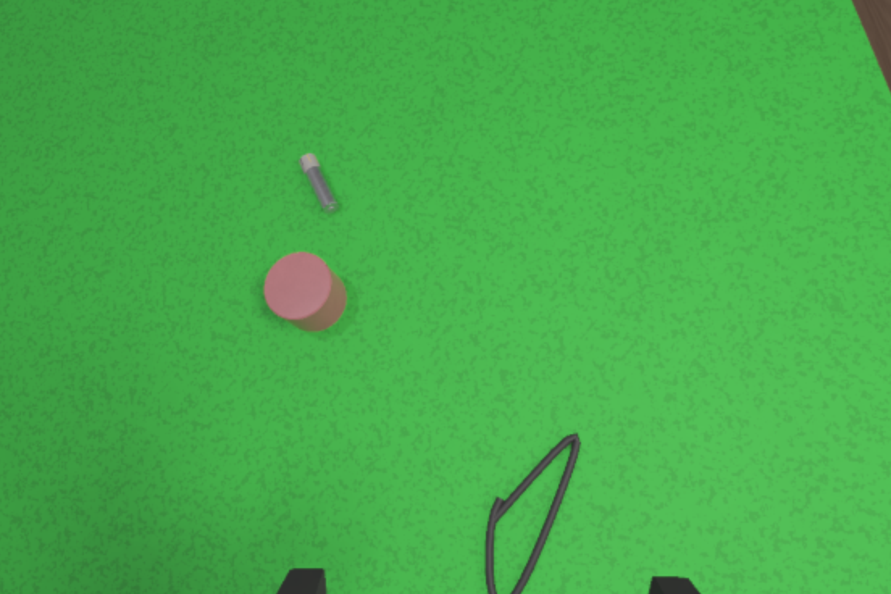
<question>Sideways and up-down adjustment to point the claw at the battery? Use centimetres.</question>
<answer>10.7 centimetres left, 1.5 centimetres up</answer>
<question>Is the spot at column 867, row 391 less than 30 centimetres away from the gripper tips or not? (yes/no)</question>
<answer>no</answer>
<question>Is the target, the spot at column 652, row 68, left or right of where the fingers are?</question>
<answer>right</answer>
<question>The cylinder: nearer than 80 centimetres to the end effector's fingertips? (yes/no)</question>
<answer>yes</answer>
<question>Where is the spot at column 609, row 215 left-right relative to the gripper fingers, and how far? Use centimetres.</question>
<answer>11.2 centimetres right</answer>
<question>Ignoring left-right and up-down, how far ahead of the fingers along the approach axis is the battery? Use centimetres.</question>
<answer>38.3 centimetres</answer>
